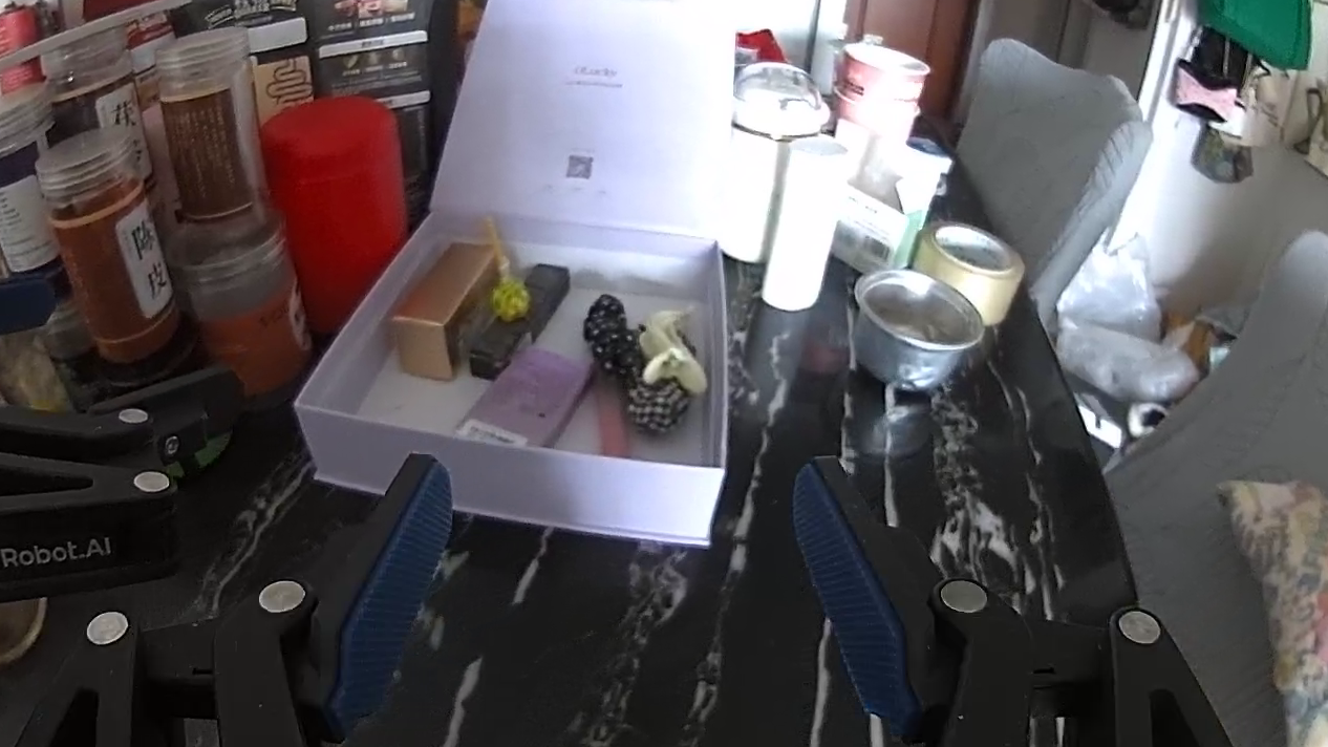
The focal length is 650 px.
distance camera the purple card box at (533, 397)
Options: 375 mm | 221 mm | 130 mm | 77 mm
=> 375 mm
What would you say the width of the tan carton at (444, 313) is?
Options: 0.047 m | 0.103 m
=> 0.047 m
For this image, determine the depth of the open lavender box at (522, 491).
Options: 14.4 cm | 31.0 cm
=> 31.0 cm
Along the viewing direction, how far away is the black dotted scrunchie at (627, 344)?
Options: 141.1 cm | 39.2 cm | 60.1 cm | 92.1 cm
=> 39.2 cm
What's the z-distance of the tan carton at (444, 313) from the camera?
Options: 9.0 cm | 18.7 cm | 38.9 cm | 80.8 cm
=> 38.9 cm
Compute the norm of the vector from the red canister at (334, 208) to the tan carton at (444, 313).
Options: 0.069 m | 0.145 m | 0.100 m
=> 0.100 m
